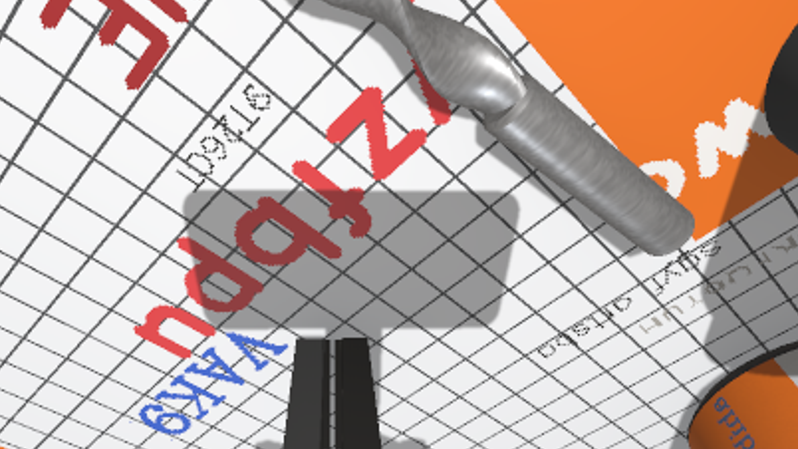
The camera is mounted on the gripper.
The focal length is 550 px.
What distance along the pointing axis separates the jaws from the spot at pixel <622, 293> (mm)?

6 millimetres

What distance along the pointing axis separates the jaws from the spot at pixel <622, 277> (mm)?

6 millimetres

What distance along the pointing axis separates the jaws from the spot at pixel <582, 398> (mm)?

6 millimetres

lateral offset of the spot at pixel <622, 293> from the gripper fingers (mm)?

75 millimetres right

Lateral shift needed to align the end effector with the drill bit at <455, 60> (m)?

0.02 metres right

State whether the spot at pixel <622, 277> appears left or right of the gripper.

Right

